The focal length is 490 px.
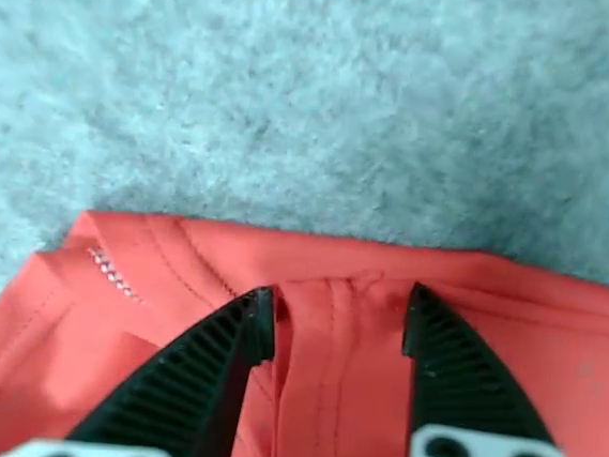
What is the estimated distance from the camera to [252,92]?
0.105 m

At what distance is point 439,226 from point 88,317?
0.094 m

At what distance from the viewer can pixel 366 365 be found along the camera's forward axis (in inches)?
5.23

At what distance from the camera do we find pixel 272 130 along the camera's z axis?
10.9cm

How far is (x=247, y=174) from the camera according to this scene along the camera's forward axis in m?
0.114

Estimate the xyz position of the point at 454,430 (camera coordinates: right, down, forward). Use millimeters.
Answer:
(24, 33, 80)

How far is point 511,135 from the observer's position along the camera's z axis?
0.356 feet

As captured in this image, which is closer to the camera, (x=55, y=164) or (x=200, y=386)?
(x=200, y=386)

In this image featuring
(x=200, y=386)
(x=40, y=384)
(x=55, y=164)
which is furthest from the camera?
(x=40, y=384)

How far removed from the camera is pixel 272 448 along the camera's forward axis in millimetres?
139

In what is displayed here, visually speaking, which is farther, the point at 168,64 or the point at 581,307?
the point at 581,307

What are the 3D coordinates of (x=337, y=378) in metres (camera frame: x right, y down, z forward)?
(0.009, 0.041, 0.133)

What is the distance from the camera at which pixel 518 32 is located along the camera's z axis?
98 mm

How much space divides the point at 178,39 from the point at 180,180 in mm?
32

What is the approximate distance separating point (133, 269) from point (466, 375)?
0.079 meters

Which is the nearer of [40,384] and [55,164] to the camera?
[55,164]

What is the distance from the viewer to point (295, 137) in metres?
0.110

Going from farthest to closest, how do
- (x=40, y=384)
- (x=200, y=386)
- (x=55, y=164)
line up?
(x=40, y=384) > (x=55, y=164) > (x=200, y=386)

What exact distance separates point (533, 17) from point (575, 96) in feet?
0.065

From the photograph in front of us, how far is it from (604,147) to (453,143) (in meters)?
0.033

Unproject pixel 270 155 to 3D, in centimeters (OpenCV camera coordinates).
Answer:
(-0.8, -1.7, 11.2)

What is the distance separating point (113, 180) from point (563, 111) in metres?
0.102

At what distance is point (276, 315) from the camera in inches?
4.95
